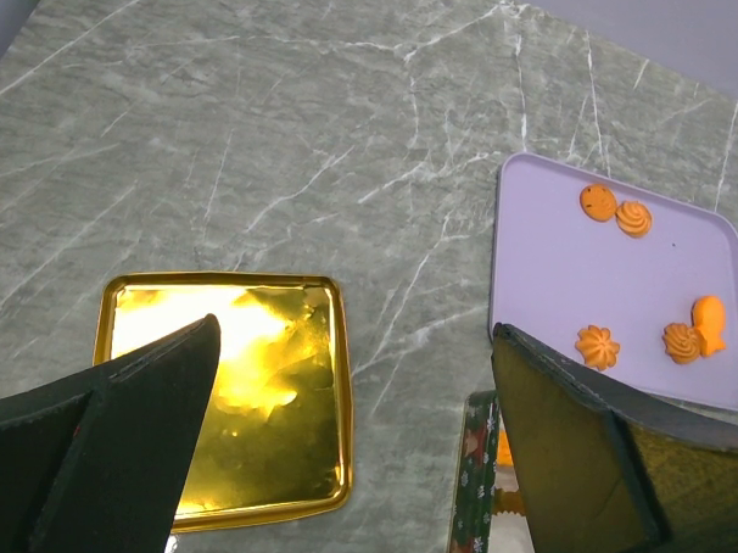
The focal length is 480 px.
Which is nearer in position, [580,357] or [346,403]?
[346,403]

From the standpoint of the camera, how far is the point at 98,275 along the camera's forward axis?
1.157 feet

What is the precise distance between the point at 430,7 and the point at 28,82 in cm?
39.8

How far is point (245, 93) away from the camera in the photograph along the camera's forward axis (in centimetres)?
43.2

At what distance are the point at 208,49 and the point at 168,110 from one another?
76 mm

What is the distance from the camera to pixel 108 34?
1.350ft

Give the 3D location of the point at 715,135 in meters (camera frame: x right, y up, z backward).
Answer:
(0.442, 0.180, -0.596)

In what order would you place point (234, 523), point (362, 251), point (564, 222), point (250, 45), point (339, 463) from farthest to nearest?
1. point (564, 222)
2. point (250, 45)
3. point (362, 251)
4. point (339, 463)
5. point (234, 523)

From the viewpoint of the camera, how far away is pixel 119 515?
3.67 inches

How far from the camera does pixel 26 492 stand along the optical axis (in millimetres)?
68

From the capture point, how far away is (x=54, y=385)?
92 millimetres

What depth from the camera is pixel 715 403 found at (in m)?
0.46

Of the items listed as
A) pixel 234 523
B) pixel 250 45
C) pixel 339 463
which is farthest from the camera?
pixel 250 45

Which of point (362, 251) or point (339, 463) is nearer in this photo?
point (339, 463)

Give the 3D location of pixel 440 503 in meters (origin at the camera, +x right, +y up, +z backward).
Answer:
(0.056, -0.178, -0.371)

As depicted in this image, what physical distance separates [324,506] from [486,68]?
46.2 cm

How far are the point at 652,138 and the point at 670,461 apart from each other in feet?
2.02

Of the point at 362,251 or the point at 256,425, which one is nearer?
the point at 256,425

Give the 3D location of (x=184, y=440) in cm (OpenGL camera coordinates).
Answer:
(-4.8, -4.3, -12.4)

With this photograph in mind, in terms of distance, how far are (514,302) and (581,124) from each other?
9.57 inches

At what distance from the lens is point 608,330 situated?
1.471ft

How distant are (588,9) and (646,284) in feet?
1.14

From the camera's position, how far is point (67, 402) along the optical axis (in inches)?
3.21
